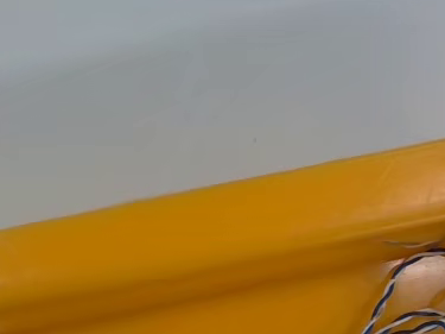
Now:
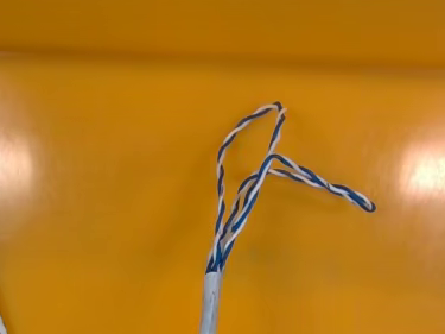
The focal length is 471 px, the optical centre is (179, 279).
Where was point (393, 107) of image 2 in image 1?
[270, 322]
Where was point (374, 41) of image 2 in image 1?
[219, 286]
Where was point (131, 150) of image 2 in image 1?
out of view
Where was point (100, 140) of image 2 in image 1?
out of view
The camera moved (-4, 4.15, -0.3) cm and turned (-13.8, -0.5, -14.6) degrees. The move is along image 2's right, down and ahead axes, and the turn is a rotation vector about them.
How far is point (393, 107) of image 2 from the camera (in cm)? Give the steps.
Match in image 1: (270, 322)
Lens distortion: small
Without the rotation = (270, 322) rotated by (13.8, 0.5, 14.6) degrees = (275, 231)
Parallax in y = 231 − 107 = 124 px
Pixels from centre = 231 − 279 = -48 px
Depth = (focal length × move down − pixels from centre × move ahead) / parallax = (471 × 4.15 − (-48) × (-0.3)) / 124 = (1954.65 − 14.4) / 124 = 1940.25 / 124 = 15.6 cm
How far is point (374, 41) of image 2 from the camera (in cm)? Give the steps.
Match in image 1: (219, 286)
Lens distortion: small
Without the rotation = (219, 286) rotated by (13.8, 0.5, 14.6) degrees = (236, 183)
Parallax in y = 183 − 41 = 142 px
Pixels from centre = 183 − 279 = -96 px
Depth = (focal length × move down − pixels from centre × move ahead) / parallax = (471 × 4.15 − (-96) × (-0.3)) / 142 = (1954.65 − 28.8) / 142 = 1925.85 / 142 = 13.6 cm
